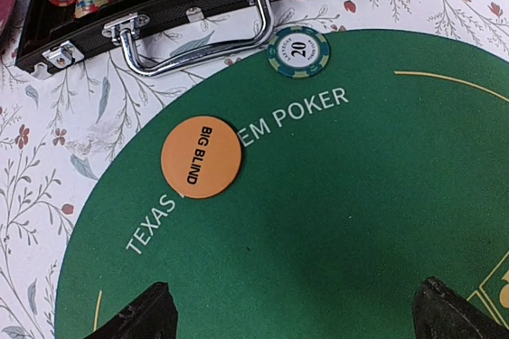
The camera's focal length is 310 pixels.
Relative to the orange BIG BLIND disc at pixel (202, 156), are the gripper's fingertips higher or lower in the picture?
lower
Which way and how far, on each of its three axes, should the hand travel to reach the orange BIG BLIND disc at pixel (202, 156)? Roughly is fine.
left: 5 centimeters, then up: 1 centimeter, then forward: 9 centimeters
